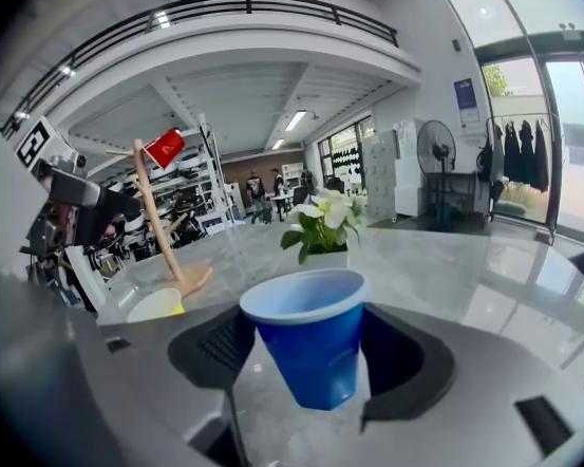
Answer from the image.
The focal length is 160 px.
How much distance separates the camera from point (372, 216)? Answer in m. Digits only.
3.36
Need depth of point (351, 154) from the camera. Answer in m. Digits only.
4.16
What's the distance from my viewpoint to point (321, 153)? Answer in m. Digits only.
4.62
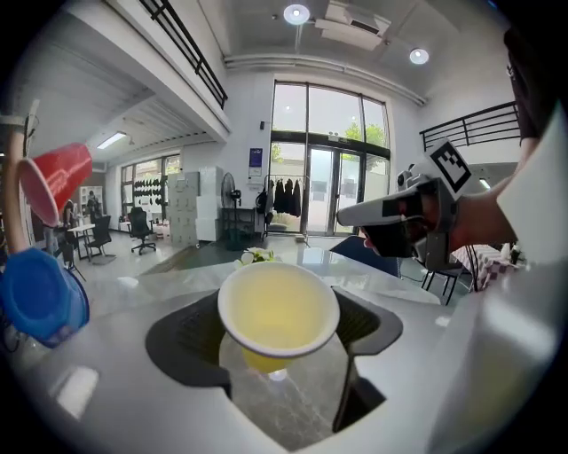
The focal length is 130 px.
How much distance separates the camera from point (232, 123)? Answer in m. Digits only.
2.80
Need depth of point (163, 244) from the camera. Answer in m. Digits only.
2.87
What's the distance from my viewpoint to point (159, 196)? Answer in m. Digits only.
3.41
